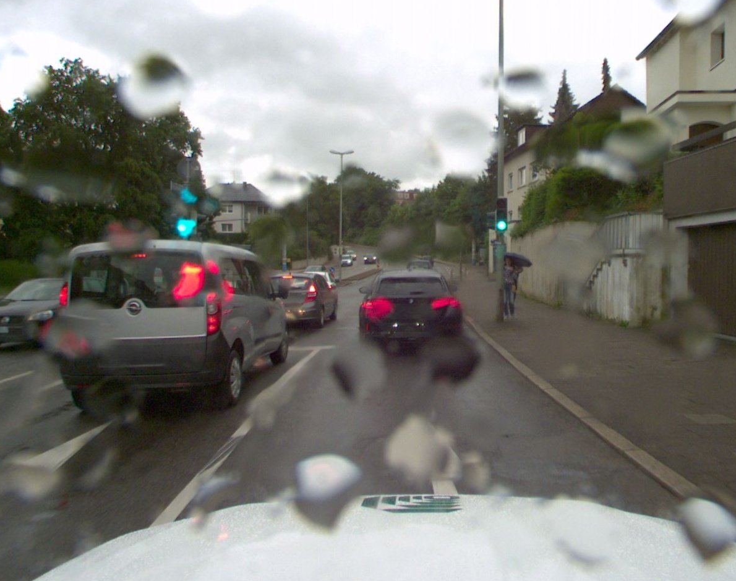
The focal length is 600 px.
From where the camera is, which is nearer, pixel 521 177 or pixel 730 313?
pixel 730 313

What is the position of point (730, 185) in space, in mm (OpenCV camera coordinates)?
(6581, -1883, 10383)

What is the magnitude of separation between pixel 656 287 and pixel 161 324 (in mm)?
10786

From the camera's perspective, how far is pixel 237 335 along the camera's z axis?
6.92 metres

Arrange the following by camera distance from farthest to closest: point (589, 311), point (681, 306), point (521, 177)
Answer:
point (521, 177), point (589, 311), point (681, 306)

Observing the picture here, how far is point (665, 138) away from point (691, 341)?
9.42 meters

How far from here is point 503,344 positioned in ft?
36.3

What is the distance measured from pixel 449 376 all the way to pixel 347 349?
5.64 ft

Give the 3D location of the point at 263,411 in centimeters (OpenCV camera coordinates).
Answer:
(-109, 127, 657)

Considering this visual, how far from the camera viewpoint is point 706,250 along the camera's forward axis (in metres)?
11.9

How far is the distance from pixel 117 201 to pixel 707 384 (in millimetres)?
44503

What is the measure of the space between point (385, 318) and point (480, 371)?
1.80 metres

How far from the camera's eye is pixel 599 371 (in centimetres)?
813

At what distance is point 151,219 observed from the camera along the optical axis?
53.3 m

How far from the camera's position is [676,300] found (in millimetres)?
12577

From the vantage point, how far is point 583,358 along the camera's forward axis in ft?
30.5

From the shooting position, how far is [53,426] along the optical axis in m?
6.10

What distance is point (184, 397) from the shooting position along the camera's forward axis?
6213 millimetres

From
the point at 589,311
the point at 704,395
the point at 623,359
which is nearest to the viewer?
the point at 704,395

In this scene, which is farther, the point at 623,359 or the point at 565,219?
the point at 565,219

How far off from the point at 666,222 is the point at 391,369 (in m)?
8.53

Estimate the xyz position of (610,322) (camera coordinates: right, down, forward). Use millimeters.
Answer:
(5772, 730, 13834)

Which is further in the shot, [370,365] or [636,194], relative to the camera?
[636,194]
